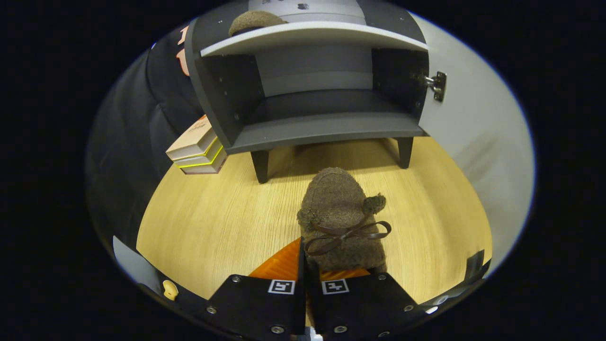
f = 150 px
What distance separates the light wood-grain floor at (213, 222) from the camera? Answer: 262 millimetres
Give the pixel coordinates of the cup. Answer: not found
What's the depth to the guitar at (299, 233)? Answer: not in frame
